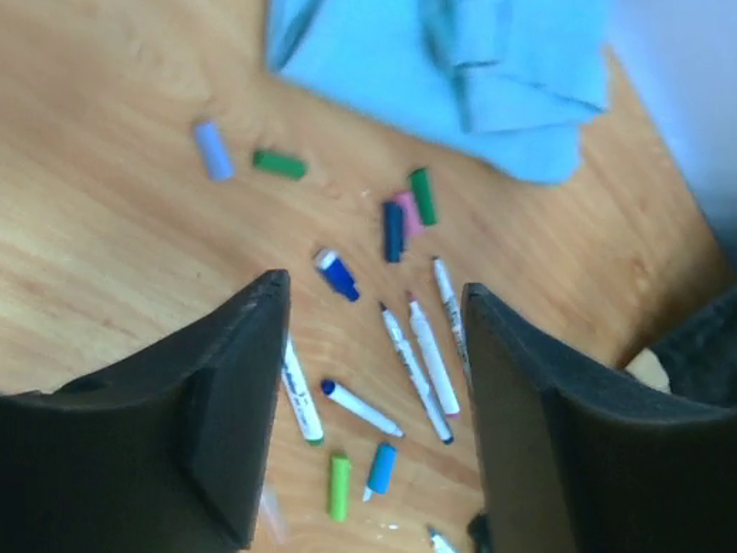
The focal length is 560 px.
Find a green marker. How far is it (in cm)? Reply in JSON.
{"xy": [340, 491], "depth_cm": 35.7}
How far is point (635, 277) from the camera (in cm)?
62.9
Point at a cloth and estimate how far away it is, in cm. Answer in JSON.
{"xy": [440, 0], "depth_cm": 36.4}
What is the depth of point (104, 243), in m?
0.270
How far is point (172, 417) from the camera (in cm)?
6.5
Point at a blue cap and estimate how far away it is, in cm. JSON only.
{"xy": [386, 455], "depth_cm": 38.5}
